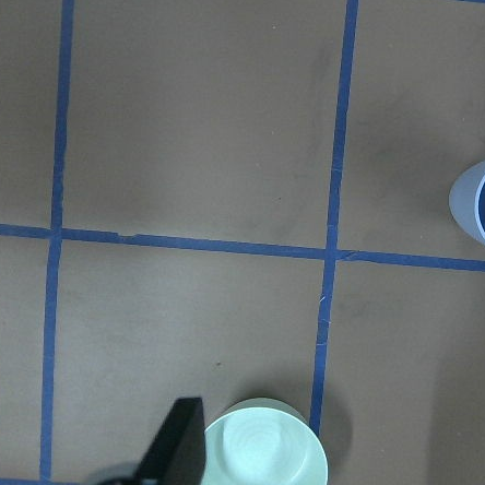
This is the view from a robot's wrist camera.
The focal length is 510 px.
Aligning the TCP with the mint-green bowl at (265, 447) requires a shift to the left.
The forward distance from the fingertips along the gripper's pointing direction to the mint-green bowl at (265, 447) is 29.0 centimetres.
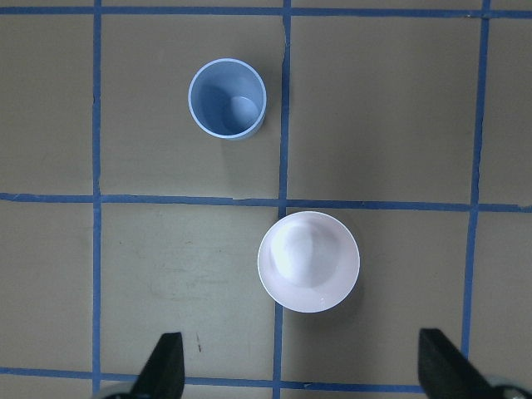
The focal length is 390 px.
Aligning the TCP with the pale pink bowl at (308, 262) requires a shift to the right.
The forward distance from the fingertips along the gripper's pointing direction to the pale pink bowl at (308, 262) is 31.8 centimetres.
